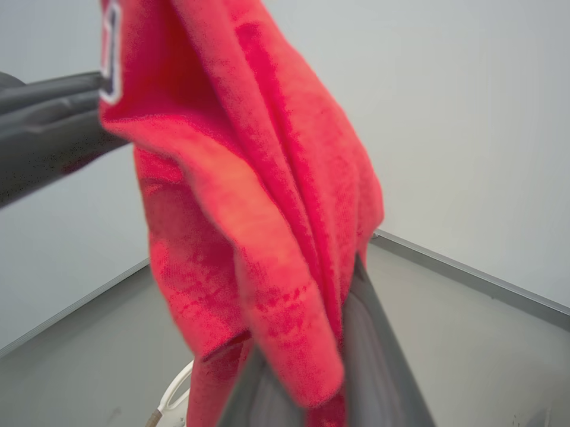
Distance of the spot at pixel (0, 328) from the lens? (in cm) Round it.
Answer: The range from the camera to the spot at pixel (0, 328) is 57 centimeters.
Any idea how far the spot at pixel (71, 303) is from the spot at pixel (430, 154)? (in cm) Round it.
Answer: Measured point to point, the spot at pixel (71, 303) and the spot at pixel (430, 154) are 80 centimeters apart.
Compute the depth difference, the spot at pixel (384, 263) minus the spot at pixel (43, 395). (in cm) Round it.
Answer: With the spot at pixel (43, 395) set to zero depth, the spot at pixel (384, 263) sits at 19 centimeters.
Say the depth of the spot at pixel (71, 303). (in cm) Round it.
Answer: The spot at pixel (71, 303) appears at a camera distance of 64 centimeters.
